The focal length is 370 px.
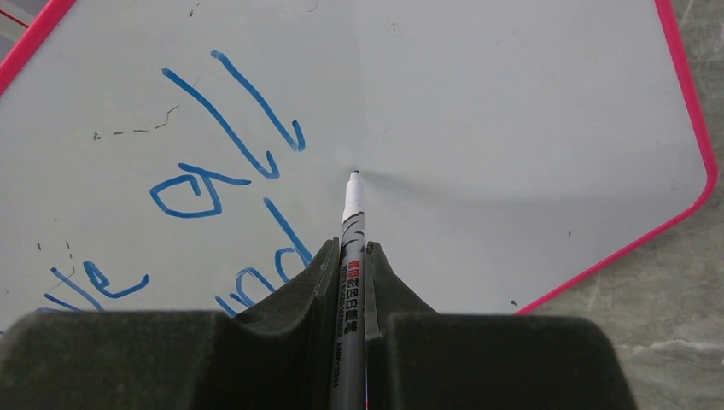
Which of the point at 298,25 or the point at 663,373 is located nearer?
the point at 298,25

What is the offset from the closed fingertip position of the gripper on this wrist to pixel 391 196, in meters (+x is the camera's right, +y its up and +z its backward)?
(0.018, 0.023, -0.056)

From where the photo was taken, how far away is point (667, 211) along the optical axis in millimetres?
241

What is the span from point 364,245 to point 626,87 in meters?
0.160

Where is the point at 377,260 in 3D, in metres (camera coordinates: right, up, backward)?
(0.003, -0.018, -0.119)

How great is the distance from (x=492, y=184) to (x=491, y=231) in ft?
0.111

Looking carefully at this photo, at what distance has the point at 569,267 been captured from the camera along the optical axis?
0.260 meters

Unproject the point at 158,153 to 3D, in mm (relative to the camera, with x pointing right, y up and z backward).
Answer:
(-100, 24, -174)

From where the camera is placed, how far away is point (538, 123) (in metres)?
0.191

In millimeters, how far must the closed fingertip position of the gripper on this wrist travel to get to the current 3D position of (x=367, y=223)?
64

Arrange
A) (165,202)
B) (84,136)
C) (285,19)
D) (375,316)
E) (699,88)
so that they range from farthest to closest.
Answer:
1. (699,88)
2. (165,202)
3. (84,136)
4. (285,19)
5. (375,316)

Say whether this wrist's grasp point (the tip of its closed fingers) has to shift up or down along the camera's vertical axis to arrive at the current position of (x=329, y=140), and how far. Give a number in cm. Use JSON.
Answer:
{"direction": "up", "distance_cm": 4.9}

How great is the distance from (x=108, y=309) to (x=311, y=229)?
14.0 cm

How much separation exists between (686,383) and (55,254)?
15.42 inches

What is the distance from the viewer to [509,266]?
0.808 feet

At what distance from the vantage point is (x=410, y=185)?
0.667ft

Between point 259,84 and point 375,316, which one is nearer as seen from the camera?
point 375,316

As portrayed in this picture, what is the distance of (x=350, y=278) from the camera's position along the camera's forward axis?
0.113 meters

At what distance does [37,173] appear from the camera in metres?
0.172

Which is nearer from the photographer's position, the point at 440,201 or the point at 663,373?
the point at 440,201

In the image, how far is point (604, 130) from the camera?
0.199 m

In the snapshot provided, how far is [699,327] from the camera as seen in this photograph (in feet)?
0.796

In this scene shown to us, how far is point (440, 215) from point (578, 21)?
0.379ft

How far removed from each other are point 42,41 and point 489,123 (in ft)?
0.634

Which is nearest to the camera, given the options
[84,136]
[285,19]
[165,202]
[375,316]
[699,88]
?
[375,316]

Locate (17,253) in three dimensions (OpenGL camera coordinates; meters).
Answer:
(-0.189, -0.027, -0.197)

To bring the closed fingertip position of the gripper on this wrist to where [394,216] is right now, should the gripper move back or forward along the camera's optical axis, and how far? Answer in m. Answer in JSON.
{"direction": "forward", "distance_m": 0.064}
